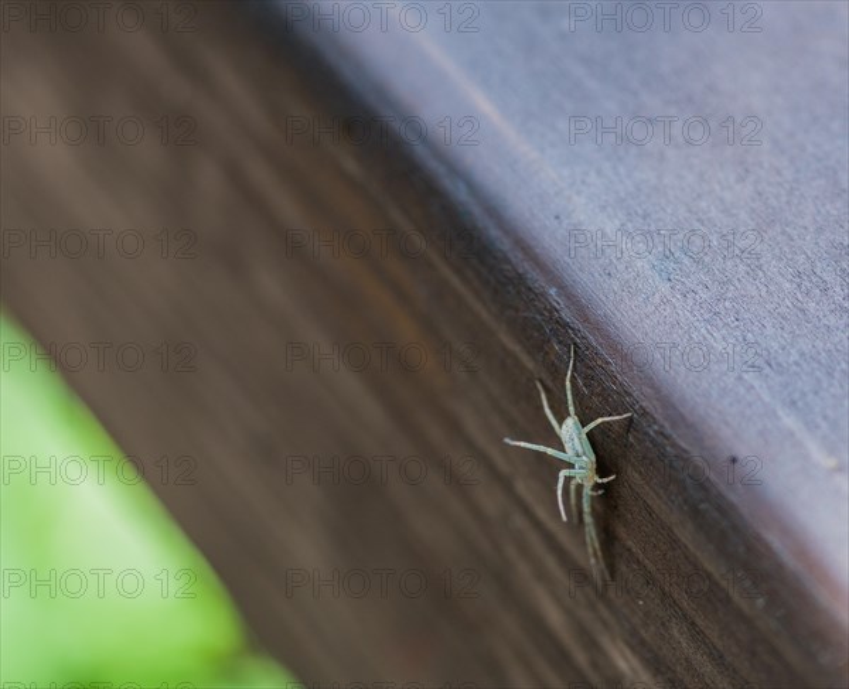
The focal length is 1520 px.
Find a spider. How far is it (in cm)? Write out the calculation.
Position in the image: (578, 464)
Endpoints: (572, 348), (606, 577)
Size in pixels = √((606 − 572)² + (577 − 348)²) = 232 px
Physical size ≈ 1.8 cm
Depth = focal length × physical size ÷ size in pixels = 1520 × 1.8 ÷ 232 = 11.8 cm
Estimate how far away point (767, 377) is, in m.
0.105
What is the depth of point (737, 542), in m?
0.100
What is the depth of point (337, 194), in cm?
13.3
